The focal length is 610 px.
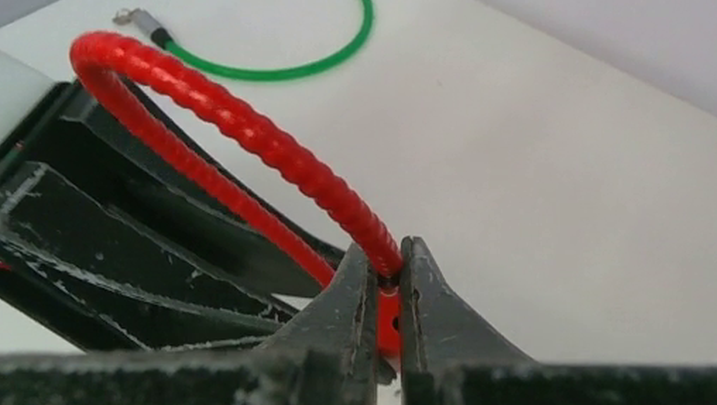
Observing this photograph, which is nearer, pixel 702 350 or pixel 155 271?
pixel 155 271

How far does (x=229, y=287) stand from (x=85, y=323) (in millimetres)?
54

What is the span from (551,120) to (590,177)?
3.36 inches

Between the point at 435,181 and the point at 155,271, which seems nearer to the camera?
the point at 155,271

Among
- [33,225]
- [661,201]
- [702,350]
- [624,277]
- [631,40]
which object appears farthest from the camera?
[631,40]

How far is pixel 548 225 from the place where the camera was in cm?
58.0

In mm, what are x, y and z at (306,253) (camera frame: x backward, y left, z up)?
(-189, 15, -15)

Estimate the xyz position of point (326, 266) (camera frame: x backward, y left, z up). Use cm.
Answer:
(-19.0, 0.9, -1.9)

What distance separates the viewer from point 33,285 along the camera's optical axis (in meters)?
0.185

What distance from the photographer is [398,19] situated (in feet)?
2.516

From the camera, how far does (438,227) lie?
57.4cm

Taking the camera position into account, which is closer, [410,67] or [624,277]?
[624,277]

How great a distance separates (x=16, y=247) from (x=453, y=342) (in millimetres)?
129

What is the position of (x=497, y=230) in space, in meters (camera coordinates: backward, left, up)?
(-0.574, -0.133, -0.026)

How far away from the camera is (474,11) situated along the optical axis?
78.5 cm

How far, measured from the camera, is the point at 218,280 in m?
0.184

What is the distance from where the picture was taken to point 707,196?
1.999 feet

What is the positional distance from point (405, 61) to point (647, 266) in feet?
1.156

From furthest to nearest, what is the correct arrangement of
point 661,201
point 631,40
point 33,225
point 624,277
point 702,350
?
point 631,40 > point 661,201 > point 624,277 > point 702,350 > point 33,225

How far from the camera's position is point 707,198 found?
60.7cm

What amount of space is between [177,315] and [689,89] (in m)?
0.697

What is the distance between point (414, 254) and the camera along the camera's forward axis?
125mm

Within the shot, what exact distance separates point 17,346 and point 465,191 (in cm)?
40.7
